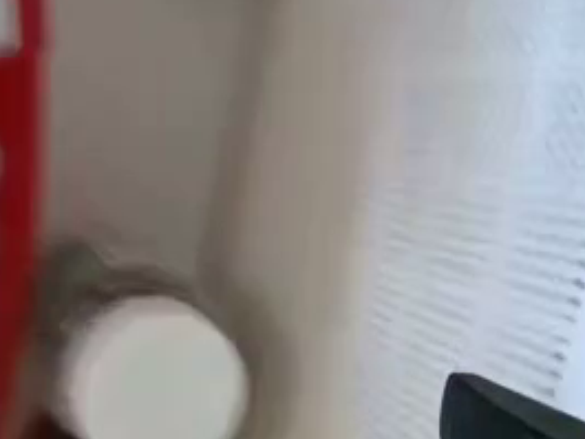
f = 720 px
depth reading for the spot at pixel (x=38, y=25) (cm) = 20
3D distance between the spot at pixel (x=45, y=241) and the spot at pixel (x=488, y=305) (cm) = 18
3D dist the spot at pixel (x=555, y=426) to the spot at pixel (x=480, y=215) (cm) = 10
sensor-to-spot at pixel (x=488, y=305) distance (cm) = 17
nearer of the spot at pixel (x=480, y=215) and the spot at pixel (x=555, y=426) = spot at pixel (x=555, y=426)
the spot at pixel (x=45, y=241) distance from lens (cm) = 28
point-to-point distance the spot at pixel (x=564, y=349)–the spot at pixel (x=473, y=243) (cm) = 4
which nearer the spot at pixel (x=564, y=349) vs the spot at pixel (x=473, y=243) = spot at pixel (x=564, y=349)
